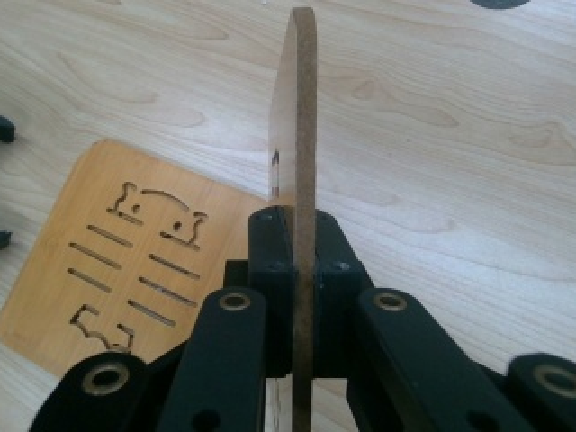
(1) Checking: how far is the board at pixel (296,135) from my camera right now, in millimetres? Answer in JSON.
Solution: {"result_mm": 80}
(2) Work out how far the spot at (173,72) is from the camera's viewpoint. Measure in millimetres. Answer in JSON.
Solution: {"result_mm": 272}
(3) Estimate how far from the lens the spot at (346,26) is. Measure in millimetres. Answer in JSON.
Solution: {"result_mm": 263}
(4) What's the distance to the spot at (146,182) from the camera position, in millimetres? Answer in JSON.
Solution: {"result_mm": 245}
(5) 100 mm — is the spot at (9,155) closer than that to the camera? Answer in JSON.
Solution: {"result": false}
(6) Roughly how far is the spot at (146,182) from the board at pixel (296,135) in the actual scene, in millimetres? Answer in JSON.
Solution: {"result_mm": 189}
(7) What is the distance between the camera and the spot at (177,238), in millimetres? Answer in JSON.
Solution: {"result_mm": 234}
